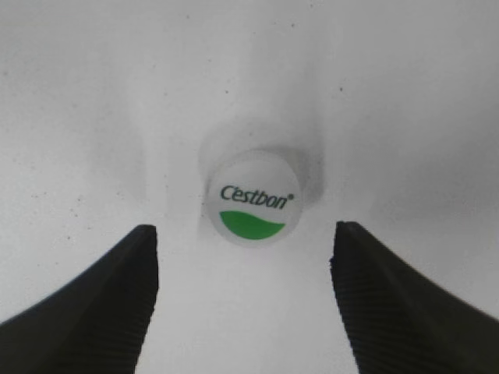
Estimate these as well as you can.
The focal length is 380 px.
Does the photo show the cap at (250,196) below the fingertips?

No.

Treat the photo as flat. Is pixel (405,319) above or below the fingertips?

In the photo, pixel (405,319) is below the fingertips.

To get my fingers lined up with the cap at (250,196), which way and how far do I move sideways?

0.001 metres right to line up with the cap at (250,196).

